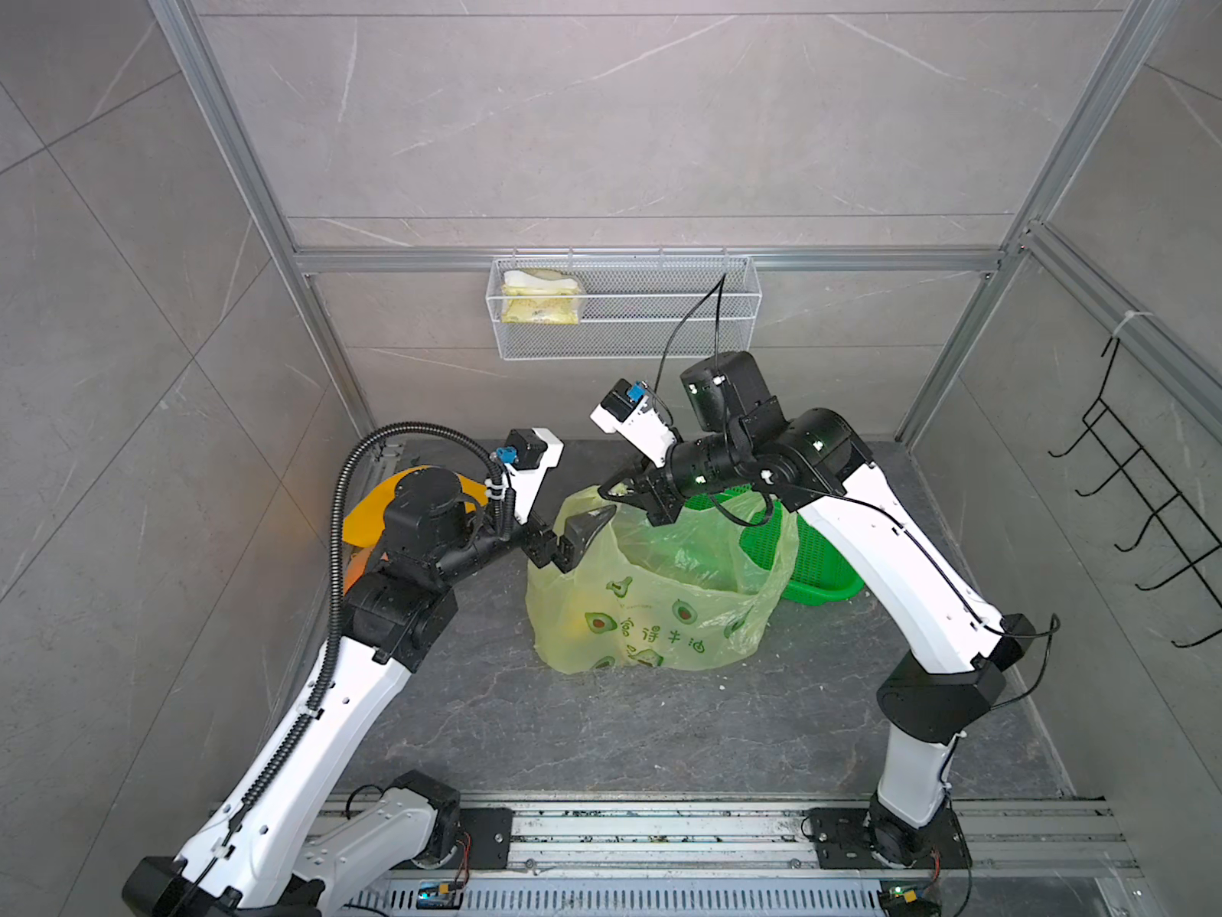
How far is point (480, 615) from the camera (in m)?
0.973
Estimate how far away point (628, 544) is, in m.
0.898
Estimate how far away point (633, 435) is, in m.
0.574
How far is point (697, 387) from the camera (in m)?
0.513
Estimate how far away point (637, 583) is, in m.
0.722
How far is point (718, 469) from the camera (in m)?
0.543
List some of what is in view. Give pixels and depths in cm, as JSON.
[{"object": "yellow packet in basket", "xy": [526, 302], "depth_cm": 88.2}]
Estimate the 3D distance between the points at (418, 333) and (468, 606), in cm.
52.3
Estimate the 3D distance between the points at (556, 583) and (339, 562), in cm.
34.0
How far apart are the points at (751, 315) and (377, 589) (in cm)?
69.5
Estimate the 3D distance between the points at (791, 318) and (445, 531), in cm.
81.2
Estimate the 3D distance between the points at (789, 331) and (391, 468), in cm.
86.9
